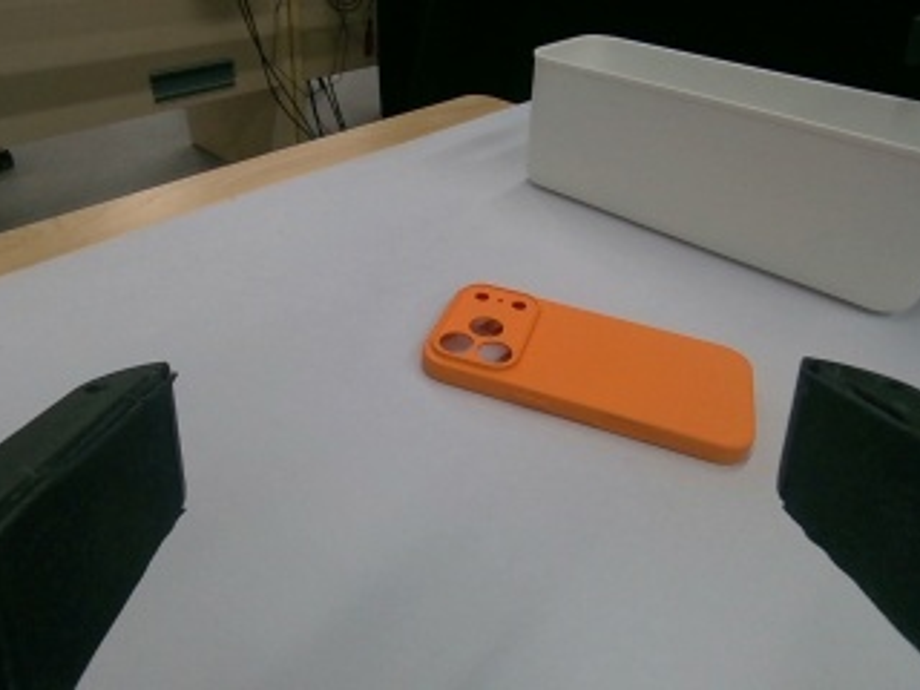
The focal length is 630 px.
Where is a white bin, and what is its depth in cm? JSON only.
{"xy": [826, 179], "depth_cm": 33.8}
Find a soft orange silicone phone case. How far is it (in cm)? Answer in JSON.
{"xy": [645, 380], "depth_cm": 28.8}
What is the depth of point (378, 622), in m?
0.204
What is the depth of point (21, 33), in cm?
114.7
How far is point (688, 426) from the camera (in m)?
0.266
